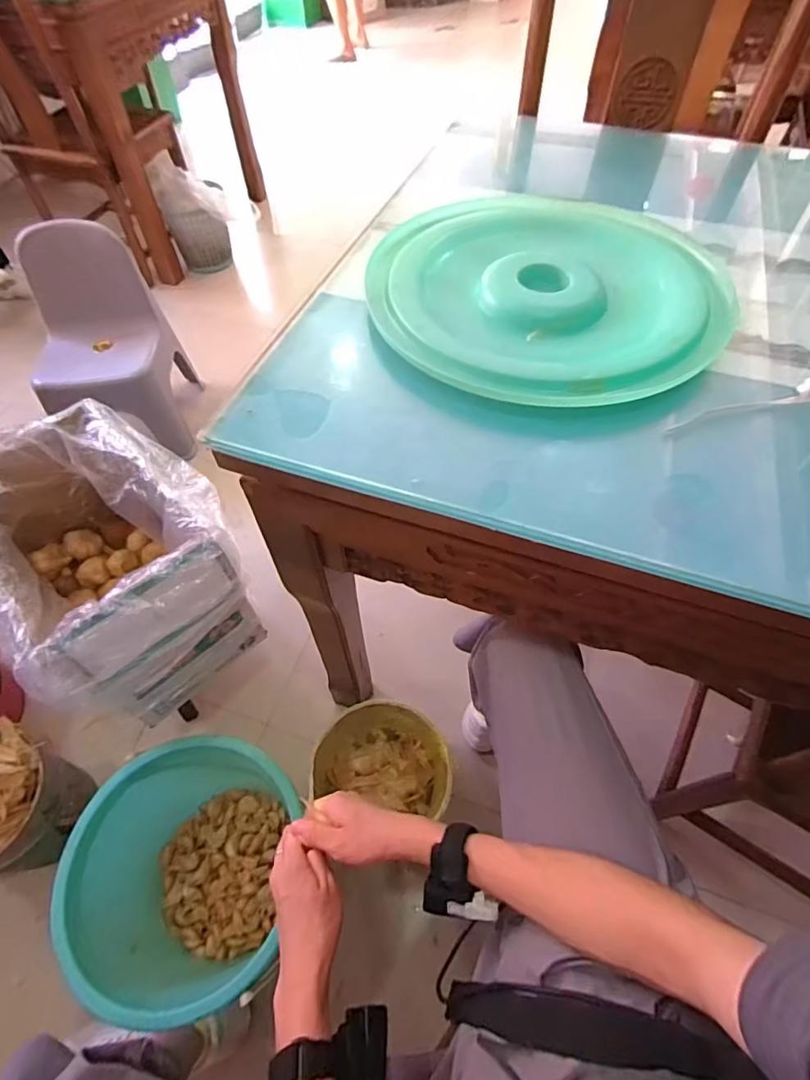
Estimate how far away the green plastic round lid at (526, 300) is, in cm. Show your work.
Endpoints: (362, 283), (738, 324)
Real size ≈ 39.4 cm
Apparent size = sqrt((738 - 362)^2 + (324 - 283)^2) = 378 px
Focal length ≈ 520 px
Depth = focal length * real size / apparent size = 520 * 39.4 / 378 = 54.2 cm
